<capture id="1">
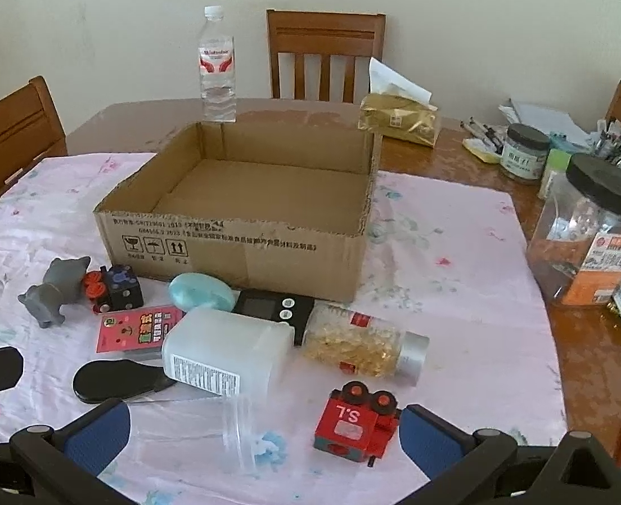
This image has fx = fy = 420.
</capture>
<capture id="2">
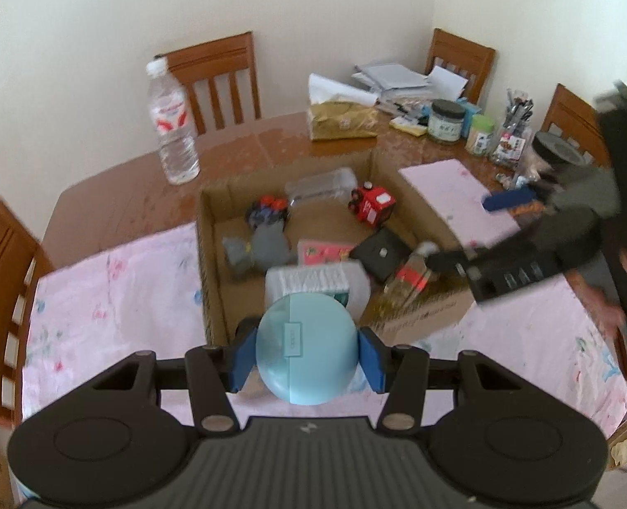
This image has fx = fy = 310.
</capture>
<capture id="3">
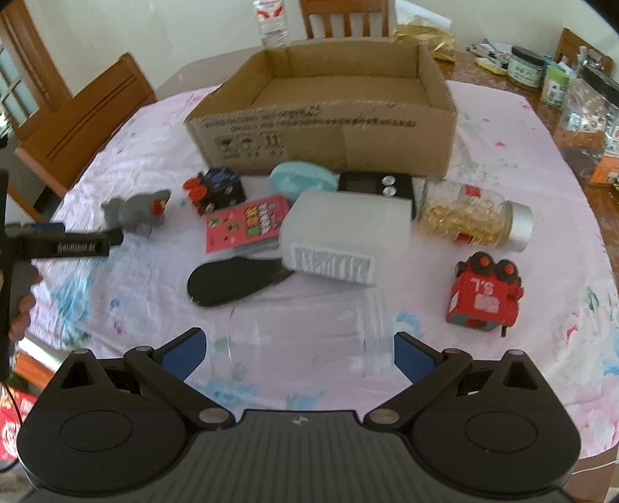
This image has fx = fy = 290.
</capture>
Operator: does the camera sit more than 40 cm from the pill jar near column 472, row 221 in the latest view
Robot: No.
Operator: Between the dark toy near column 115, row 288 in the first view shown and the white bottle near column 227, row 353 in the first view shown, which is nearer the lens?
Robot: The white bottle.
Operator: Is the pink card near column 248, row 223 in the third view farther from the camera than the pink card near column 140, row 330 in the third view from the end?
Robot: No.
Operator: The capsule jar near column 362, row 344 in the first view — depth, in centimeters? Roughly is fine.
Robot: 30 cm.
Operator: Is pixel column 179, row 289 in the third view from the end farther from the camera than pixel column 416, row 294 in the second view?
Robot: Yes.
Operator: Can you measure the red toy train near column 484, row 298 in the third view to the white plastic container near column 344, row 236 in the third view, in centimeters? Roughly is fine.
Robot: 10 cm.
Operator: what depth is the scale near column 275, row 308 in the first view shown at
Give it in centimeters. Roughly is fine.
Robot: 37 cm.
